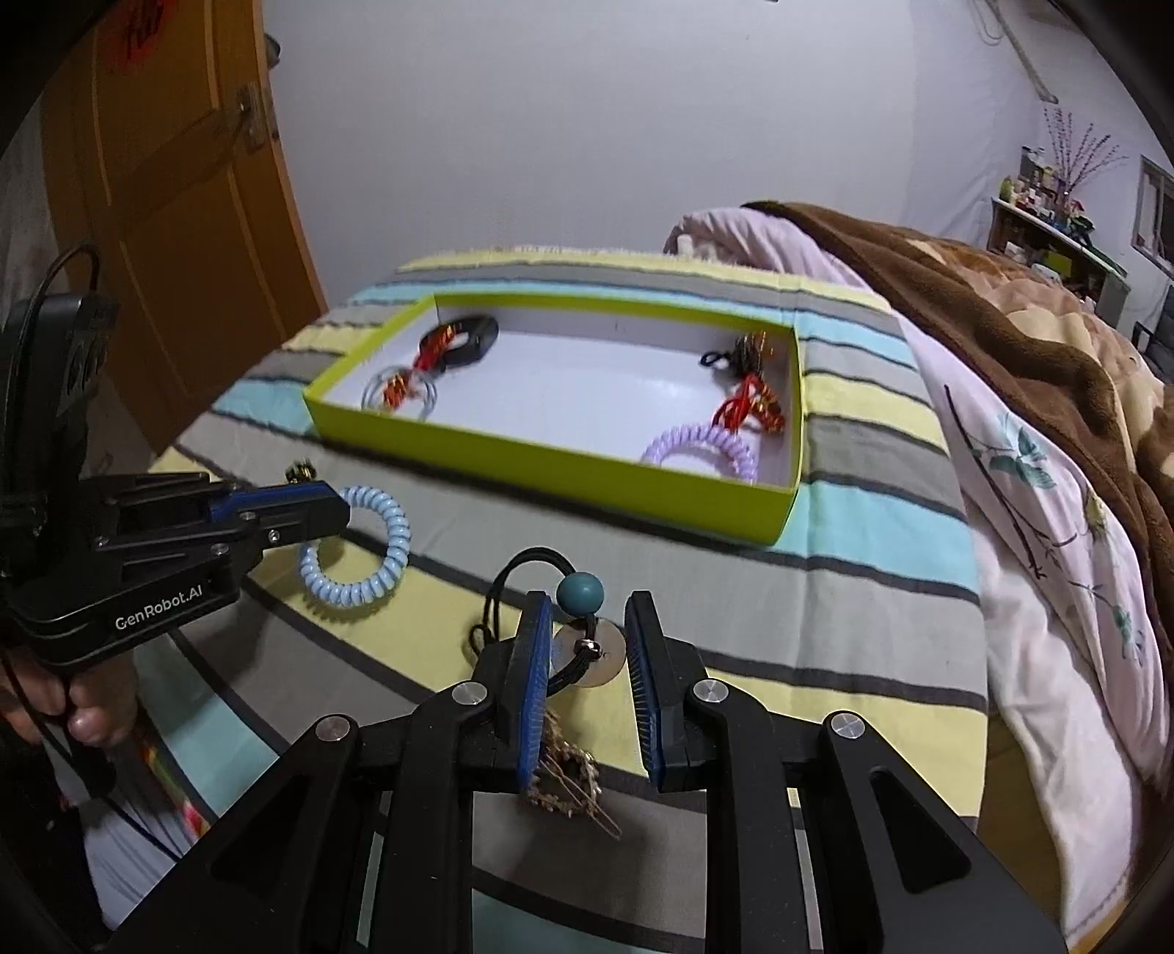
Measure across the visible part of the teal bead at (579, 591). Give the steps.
Real size ≈ 1.3 cm
Endpoints: (573, 573), (587, 616)
Size in pixels = √((587 - 573)² + (616 - 573)²) = 45 px
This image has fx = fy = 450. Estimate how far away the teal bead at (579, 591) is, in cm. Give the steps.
Distance = focal length · real size / size in pixels = 450 · 1.3 / 45 = 13.0 cm
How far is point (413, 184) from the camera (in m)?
1.021
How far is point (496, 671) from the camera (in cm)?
8.8
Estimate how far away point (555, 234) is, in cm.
121.2
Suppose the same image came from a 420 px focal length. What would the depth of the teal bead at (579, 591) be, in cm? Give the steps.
Distance = focal length · real size / size in pixels = 420 · 1.3 / 45 = 12.1 cm
